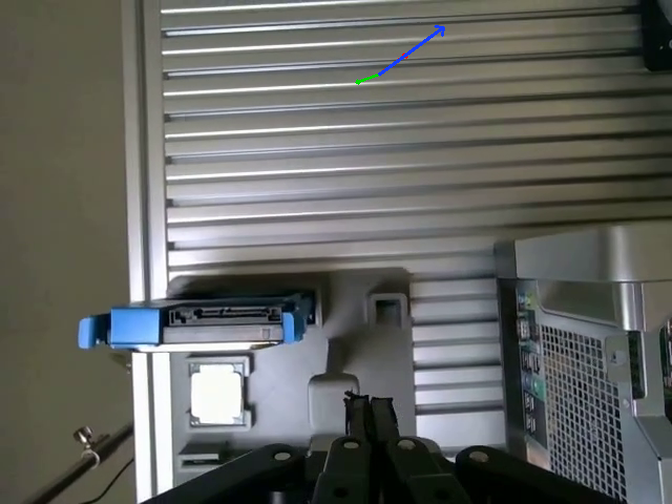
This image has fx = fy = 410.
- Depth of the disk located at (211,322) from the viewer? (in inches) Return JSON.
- {"answer_in": 8.7}
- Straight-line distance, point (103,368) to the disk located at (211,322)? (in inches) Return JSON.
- {"answer_in": 48.0}
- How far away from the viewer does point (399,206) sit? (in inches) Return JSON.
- {"answer_in": 14.9}
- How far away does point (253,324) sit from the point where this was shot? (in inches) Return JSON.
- {"answer_in": 8.7}
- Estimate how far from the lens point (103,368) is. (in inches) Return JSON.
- {"answer_in": 48.2}
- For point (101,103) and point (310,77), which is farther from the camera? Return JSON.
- {"answer": "point (101,103)"}
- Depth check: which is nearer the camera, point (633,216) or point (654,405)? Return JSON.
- {"answer": "point (654,405)"}
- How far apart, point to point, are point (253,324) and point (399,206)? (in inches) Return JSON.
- {"answer_in": 8.1}
